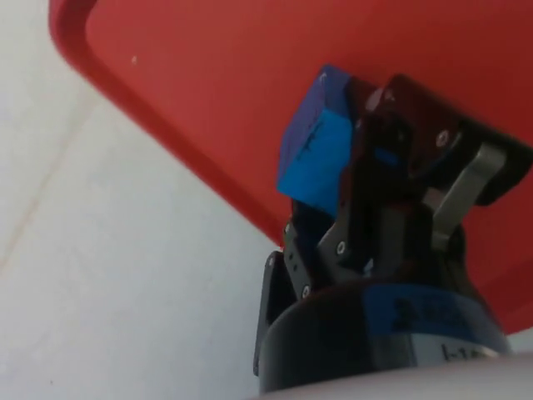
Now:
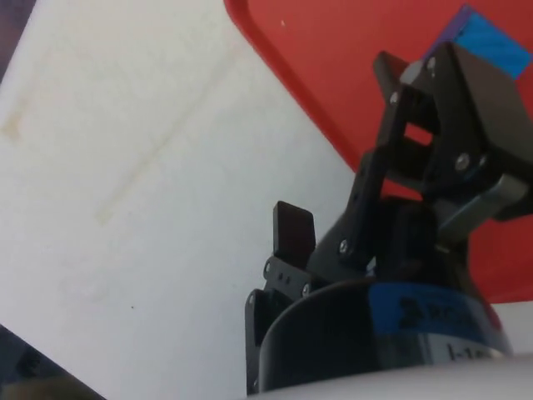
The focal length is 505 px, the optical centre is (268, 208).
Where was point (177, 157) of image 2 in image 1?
[52, 217]
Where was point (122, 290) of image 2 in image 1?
[32, 359]
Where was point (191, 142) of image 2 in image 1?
[62, 199]
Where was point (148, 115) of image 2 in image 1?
[6, 175]
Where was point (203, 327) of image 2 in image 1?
[130, 388]
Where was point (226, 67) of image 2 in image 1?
[80, 114]
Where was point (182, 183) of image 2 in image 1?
[66, 245]
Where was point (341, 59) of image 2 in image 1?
[210, 93]
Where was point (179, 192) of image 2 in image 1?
[65, 255]
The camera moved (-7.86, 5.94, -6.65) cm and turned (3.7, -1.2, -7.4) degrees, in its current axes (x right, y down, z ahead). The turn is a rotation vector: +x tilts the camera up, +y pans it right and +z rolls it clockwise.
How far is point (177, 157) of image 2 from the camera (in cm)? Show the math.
Match in image 1: (52, 217)
Lens distortion: small
Corrected for the turn = (52, 217) rotated by (-3.7, 1.2, 7.4) degrees = (63, 222)
Disparity in x = 63 - 177 = -114 px
Pixels from centre = 63 - 268 = -205 px
Depth = (focal length * move right - pixels from centre * move ahead) / disparity = (505 * (-7.86) - (-205) * (-6.65)) / (-114) = (-3969.3 - 1363.25) / (-114) = -5332.55 / (-114) = 46.8 cm
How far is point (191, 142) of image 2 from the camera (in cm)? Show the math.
Match in image 1: (62, 199)
Lens distortion: small
Corrected for the turn = (62, 199) rotated by (-3.7, 1.2, 7.4) degrees = (75, 206)
Disparity in x = 75 - 191 = -116 px
Pixels from centre = 75 - 268 = -193 px
Depth = (focal length * move right - pixels from centre * move ahead) / disparity = (505 * (-7.86) - (-193) * (-6.65)) / (-116) = (-3969.3 - 1283.45) / (-116) = -5252.75 / (-116) = 45.3 cm
